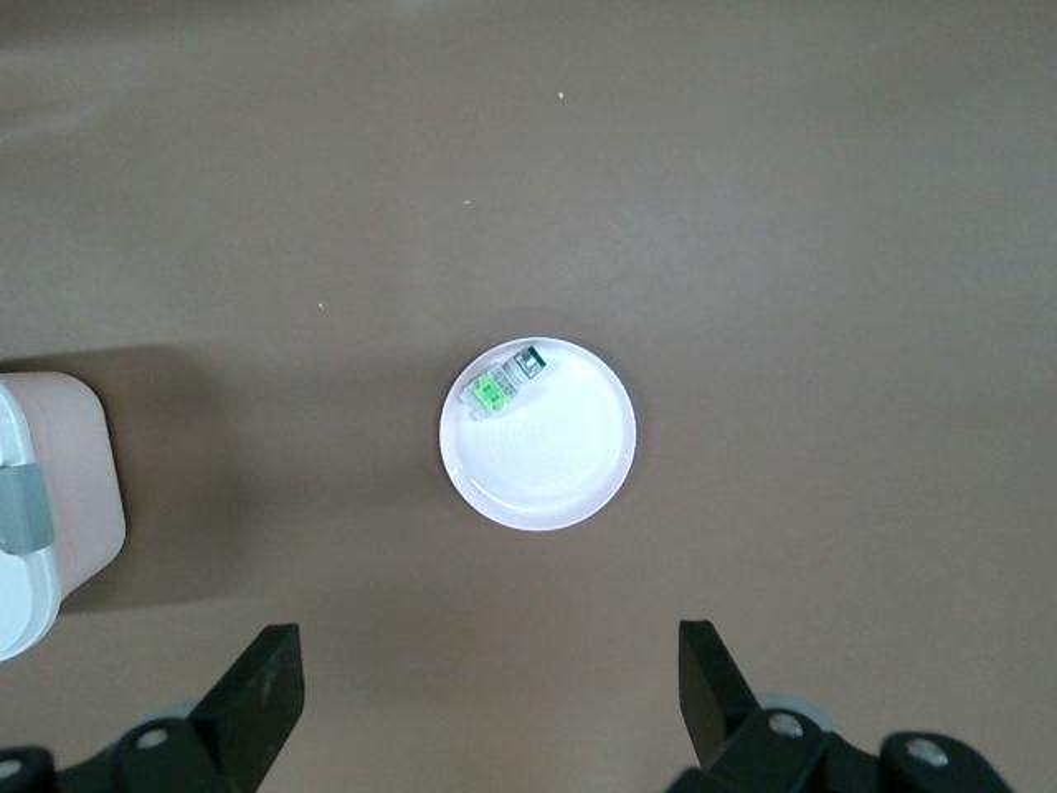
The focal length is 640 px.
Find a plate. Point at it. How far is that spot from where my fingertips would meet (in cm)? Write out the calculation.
Where the fingertips would meet: at (490, 631), depth ≈ 16.4 cm
Plate: at (537, 466), depth ≈ 61.9 cm
Ahead = object depth − fingertip depth = 61.9 − 16.4 = 45.5 cm
Right of the fingertips ≈ 1.6 cm
Down from the fingertips ≈ 0.5 cm
Straight-line distance = √(ahead² + right² + down²) = √(45.5² + 1.6² + 0.5²) = 45.5 cm
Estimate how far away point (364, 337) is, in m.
0.605
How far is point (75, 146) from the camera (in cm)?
58.1
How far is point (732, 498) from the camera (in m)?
0.626
